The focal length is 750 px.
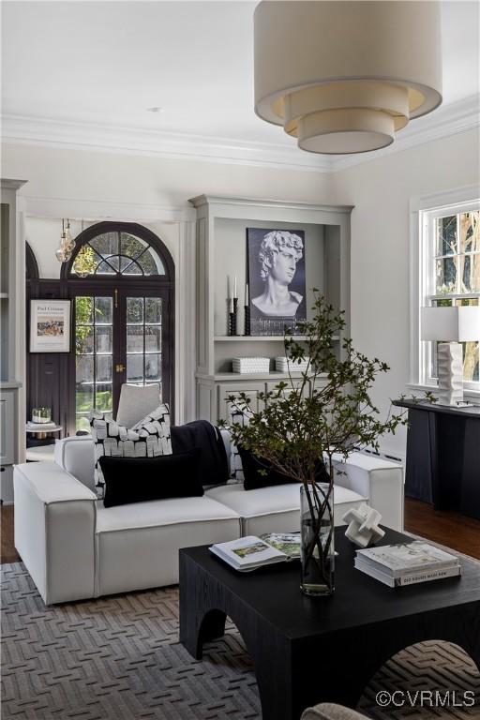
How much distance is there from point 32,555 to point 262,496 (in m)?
1.18

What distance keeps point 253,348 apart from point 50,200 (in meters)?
2.14

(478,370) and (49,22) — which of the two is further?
(478,370)

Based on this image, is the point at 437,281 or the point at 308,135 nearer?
the point at 308,135

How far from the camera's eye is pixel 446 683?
263cm

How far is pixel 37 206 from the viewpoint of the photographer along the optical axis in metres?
5.82

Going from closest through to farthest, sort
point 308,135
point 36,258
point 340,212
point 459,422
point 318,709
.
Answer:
point 318,709 < point 308,135 < point 459,422 < point 340,212 < point 36,258

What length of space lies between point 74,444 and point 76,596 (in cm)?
92

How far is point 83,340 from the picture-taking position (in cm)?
832

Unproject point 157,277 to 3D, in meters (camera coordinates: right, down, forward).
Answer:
(-0.94, -0.94, 8.44)

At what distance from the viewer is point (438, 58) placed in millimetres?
2381

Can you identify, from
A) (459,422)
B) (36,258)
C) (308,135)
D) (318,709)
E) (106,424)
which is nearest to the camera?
(318,709)

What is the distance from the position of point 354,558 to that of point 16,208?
3.83m

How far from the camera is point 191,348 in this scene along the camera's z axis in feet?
21.2

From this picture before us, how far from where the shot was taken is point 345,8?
2.23 m

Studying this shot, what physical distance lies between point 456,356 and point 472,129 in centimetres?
163

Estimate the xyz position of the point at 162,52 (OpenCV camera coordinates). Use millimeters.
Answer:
(-459, -1822, 4430)

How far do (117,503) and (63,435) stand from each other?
4.71 meters

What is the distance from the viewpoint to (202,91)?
515 centimetres

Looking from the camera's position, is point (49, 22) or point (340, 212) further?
point (340, 212)

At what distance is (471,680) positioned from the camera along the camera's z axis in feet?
8.71

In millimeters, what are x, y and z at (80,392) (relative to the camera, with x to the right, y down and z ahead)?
(-1788, 362, 8352)

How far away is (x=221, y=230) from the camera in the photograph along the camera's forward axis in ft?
21.4
